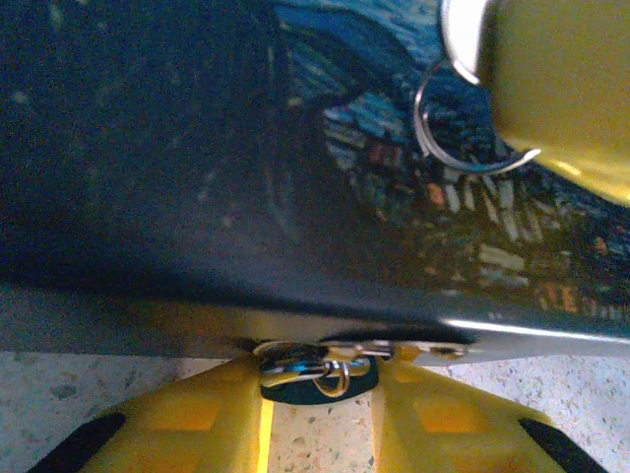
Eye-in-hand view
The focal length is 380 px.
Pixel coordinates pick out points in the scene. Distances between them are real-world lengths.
d(the spot at x=510, y=20, the spot at x=356, y=445): 0.107 metres
farther object (the spot at x=262, y=427 | the spot at x=560, y=371): the spot at x=560, y=371
range offset the spot at x=589, y=391 behind the spot at x=356, y=445: 0.063 metres
far object the spot at x=510, y=20 vs the spot at x=380, y=357: the spot at x=380, y=357
